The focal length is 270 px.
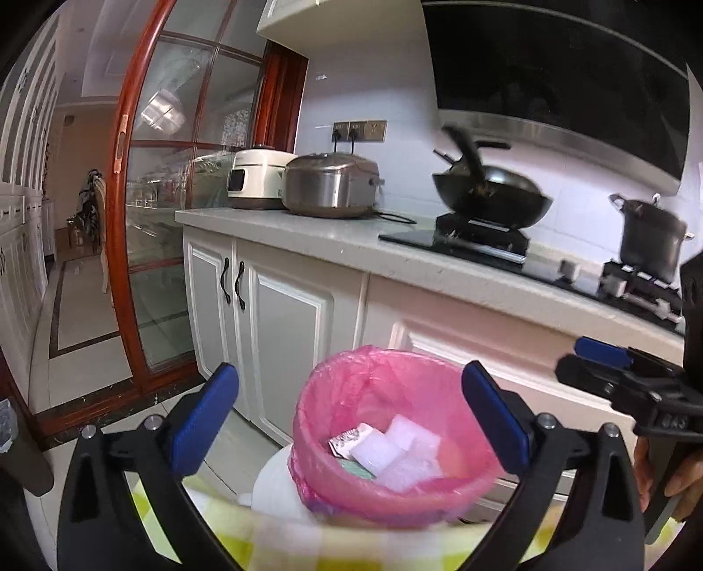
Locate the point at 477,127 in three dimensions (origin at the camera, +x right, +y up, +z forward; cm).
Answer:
(41.4, 52.9, 70.1)

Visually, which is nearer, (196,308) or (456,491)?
(456,491)

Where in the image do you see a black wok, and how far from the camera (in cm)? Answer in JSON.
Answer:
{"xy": [492, 193], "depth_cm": 44.7}

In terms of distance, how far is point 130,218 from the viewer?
2.505 ft

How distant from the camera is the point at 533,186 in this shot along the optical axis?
48.0 cm

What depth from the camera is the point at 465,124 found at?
0.714 meters

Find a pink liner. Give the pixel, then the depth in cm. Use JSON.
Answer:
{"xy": [390, 435], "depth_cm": 36.3}

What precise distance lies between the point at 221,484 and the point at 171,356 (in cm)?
69.0

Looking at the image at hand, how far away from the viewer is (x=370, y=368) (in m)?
0.364

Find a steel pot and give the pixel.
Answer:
(650, 238)

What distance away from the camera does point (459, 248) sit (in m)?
0.472

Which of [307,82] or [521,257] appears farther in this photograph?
[307,82]

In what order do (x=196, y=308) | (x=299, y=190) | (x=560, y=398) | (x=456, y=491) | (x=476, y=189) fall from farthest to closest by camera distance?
(x=196, y=308), (x=299, y=190), (x=476, y=189), (x=560, y=398), (x=456, y=491)

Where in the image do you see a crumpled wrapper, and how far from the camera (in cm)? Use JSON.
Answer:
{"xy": [348, 442], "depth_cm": 35.4}

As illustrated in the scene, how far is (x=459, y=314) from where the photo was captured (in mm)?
370

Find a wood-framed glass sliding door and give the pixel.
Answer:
(131,220)

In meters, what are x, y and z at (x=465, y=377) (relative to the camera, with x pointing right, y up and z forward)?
(0.050, -0.039, 0.107)

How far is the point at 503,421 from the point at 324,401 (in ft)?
0.940

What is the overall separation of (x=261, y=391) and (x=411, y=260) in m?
0.622

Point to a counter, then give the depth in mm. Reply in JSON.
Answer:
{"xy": [307, 238], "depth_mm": 471}

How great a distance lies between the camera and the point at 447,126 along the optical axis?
28.3 cm

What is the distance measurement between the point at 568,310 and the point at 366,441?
1.102ft

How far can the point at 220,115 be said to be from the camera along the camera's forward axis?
3.076ft
